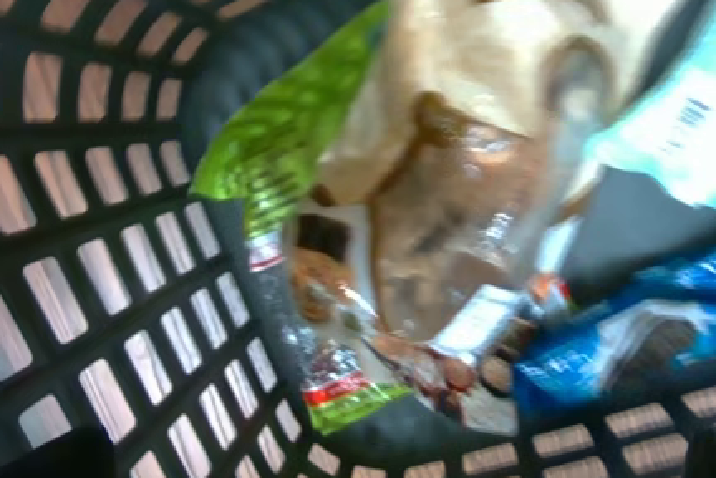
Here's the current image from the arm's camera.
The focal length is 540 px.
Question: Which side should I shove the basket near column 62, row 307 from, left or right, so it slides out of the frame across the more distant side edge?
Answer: Left.

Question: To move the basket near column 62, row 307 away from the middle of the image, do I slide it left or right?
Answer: Left.

